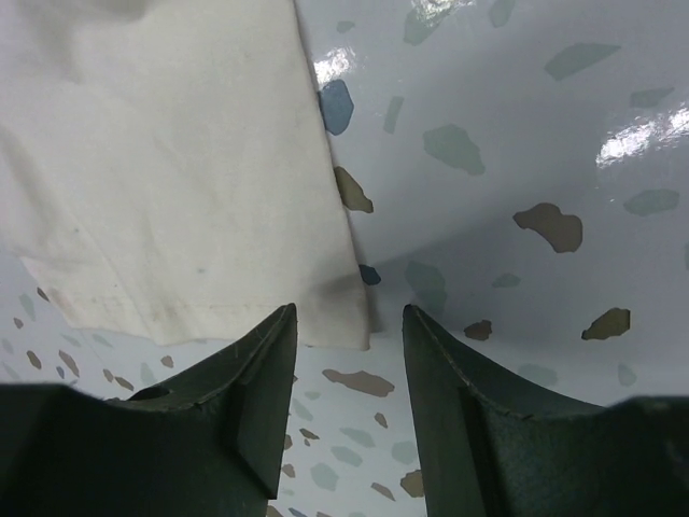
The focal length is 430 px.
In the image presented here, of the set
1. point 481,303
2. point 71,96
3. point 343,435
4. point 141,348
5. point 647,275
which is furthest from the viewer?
point 141,348

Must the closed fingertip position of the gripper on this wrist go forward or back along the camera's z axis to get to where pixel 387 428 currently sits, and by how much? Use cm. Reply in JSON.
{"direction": "forward", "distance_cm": 3.3}

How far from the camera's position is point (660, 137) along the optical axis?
3.94 inches

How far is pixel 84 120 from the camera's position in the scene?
0.546 ft

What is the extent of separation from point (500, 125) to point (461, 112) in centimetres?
1.1

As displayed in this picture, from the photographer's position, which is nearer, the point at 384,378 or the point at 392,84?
the point at 392,84

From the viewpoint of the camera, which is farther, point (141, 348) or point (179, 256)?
point (141, 348)

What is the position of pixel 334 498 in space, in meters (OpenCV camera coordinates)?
(-0.010, 0.123, 0.222)

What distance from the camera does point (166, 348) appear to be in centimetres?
21.8

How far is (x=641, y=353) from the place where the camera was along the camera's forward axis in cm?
12.6

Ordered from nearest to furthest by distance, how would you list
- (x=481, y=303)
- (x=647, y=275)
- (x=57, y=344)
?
(x=647, y=275) < (x=481, y=303) < (x=57, y=344)

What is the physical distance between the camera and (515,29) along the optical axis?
10.1 centimetres

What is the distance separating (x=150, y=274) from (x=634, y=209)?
0.618 ft

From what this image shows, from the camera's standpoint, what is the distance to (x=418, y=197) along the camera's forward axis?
0.130 m

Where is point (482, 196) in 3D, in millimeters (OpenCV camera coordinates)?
(37, -20, 122)

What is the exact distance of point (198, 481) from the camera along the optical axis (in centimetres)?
6.1

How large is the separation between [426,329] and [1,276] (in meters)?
0.264

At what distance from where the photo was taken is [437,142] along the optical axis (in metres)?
0.120

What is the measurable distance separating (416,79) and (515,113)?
0.028 metres

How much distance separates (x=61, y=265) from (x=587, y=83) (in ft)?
0.799

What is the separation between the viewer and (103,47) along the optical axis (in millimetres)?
147

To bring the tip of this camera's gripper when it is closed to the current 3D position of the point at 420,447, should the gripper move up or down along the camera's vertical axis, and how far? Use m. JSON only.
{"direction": "down", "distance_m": 0.033}

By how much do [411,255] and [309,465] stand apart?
138mm

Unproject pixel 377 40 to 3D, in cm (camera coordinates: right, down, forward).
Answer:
(0.7, -6.1, 11.4)

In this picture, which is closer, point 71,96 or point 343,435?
point 71,96

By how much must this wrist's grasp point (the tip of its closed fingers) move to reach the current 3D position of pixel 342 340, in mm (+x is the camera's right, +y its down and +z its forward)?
(-3, 12, 19)

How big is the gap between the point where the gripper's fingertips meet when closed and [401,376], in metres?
0.036
